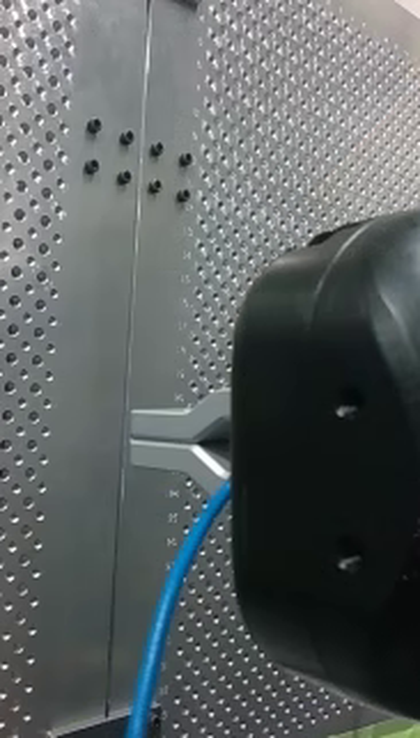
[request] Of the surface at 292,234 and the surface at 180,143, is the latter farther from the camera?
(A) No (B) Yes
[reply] A
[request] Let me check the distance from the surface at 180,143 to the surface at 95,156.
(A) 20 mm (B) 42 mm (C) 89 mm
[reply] C
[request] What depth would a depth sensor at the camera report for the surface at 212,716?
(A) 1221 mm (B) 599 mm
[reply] B
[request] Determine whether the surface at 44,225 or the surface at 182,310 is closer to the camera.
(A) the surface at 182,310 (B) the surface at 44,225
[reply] B
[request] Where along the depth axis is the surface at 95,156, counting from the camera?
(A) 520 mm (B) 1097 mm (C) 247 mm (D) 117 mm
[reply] A
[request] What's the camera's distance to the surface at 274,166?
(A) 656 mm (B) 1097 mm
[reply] A
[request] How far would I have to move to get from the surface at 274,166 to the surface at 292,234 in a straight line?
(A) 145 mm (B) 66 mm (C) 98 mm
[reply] B
